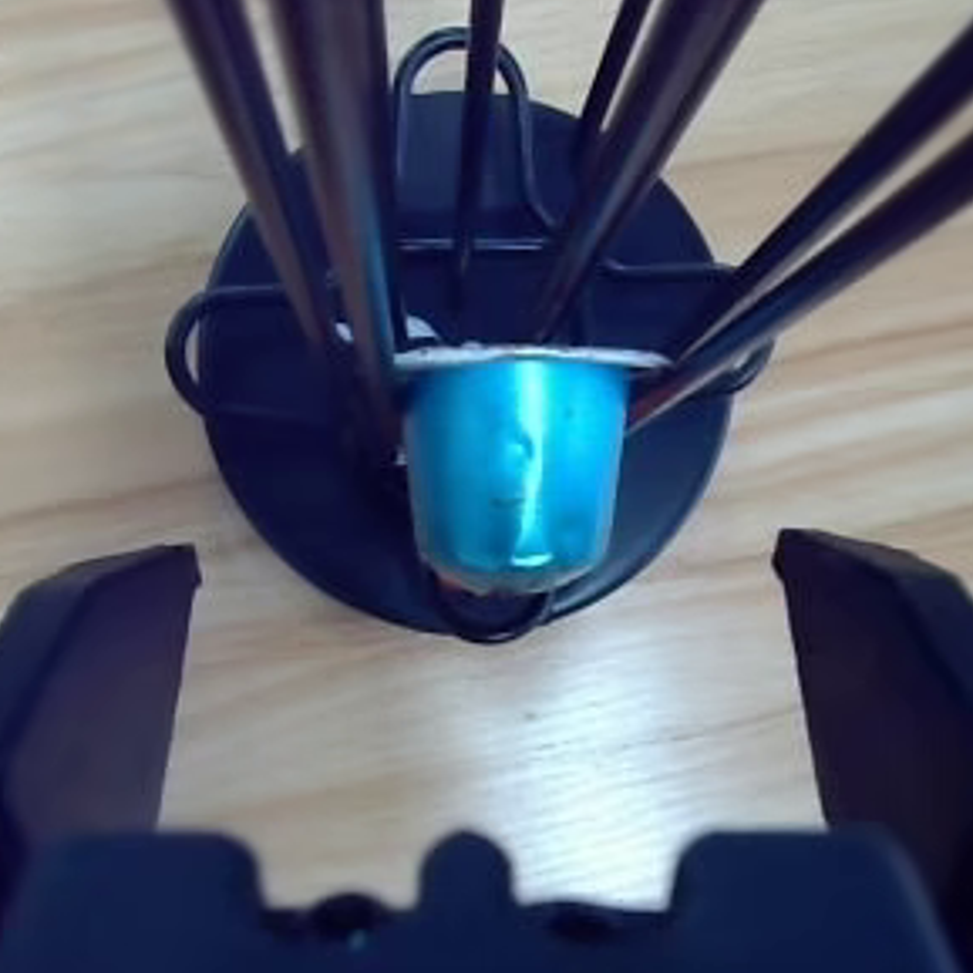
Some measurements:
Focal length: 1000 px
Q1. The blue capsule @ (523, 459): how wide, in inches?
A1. 1.0 in

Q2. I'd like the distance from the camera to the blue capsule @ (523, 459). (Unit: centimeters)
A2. 10.7 cm

